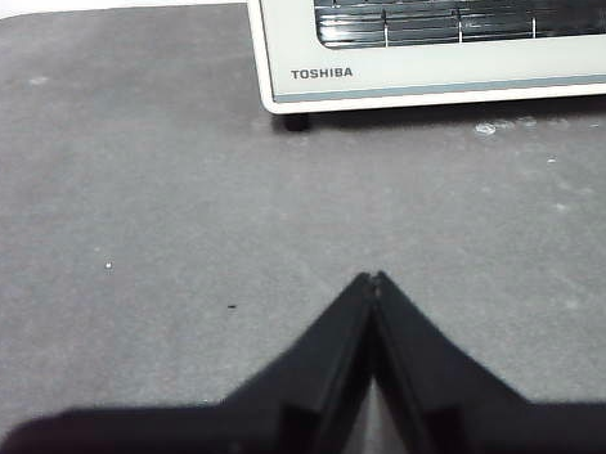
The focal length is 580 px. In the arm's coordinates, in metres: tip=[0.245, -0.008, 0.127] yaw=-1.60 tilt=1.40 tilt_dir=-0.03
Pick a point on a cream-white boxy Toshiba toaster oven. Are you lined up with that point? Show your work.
Cream-white boxy Toshiba toaster oven: at (490, 76)
Going straight down, the gripper lands: below the image
Gap right in the image ~ 0.081 m
Gap up in the image ~ 0.296 m
Image right, in the arm's axes = (cos(yaw), sin(yaw)) = (cos(-1.60), sin(-1.60)) = (-0.029, -1.000)
Image up, in the arm's axes = (-sin(yaw), cos(yaw)) = (1.000, -0.029)
Move = gap right * image right + gap up * image up = 0.081 * (-0.029, -1.000) + 0.296 * (1.000, -0.029) = (0.294, -0.090) m
Goal = tip + move = (0.245, -0.008) + (0.294, -0.090) = (0.539, -0.098) m
Length of the move = sqrt(0.294**2 + (-0.090)**2) = 0.307 m
Lined up (within 0.02 m)? 0.307 >= 0.02, so no
